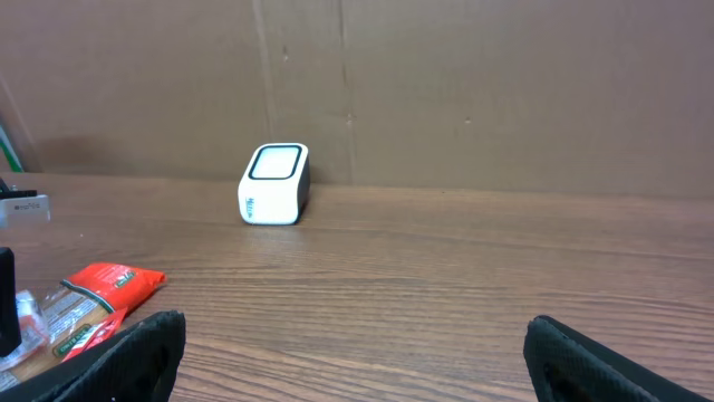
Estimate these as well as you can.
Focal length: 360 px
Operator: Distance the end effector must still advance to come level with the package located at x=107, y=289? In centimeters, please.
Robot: about 22.0 centimeters
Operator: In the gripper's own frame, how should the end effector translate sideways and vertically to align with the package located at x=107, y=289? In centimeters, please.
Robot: 25.2 centimeters left, then 16.4 centimeters down
